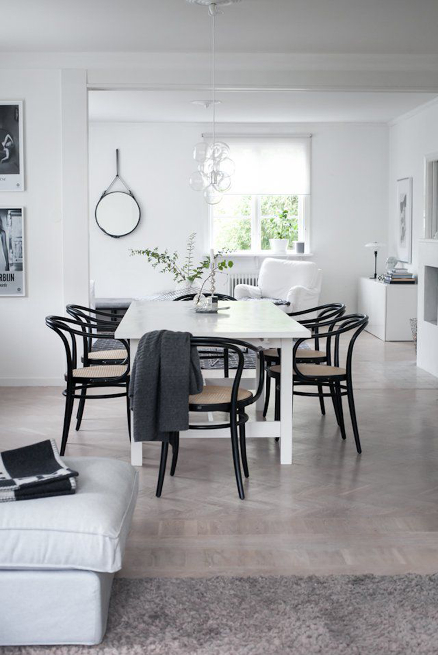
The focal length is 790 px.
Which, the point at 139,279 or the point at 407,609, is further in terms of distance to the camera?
the point at 139,279

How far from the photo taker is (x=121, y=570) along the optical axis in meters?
2.92

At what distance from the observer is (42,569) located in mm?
2350

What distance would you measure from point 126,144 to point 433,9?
6.17m

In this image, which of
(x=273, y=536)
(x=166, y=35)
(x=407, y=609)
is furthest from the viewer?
(x=166, y=35)

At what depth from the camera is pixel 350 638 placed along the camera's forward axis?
7.88 ft

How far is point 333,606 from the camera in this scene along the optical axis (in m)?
2.61

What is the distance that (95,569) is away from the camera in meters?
2.33

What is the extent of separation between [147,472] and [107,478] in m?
1.50

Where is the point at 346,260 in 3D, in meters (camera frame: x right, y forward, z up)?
(1.79, 11.16, 0.95)

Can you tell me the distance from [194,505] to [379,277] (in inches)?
274

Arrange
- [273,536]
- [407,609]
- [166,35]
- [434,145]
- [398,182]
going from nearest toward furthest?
[407,609] → [273,536] → [166,35] → [434,145] → [398,182]

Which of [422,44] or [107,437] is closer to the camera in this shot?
[107,437]

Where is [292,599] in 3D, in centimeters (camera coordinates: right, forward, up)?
(25, 266, -91)

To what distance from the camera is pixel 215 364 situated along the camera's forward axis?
745cm

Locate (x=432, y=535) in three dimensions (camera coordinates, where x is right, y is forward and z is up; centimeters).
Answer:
(89, 329, -86)

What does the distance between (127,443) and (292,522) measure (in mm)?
1631

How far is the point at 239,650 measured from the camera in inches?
92.2

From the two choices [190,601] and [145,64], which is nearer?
[190,601]

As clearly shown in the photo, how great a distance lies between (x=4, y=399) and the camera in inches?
241

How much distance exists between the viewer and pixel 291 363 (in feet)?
14.1

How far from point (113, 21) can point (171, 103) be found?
3641mm

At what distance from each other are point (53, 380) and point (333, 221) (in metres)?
5.63
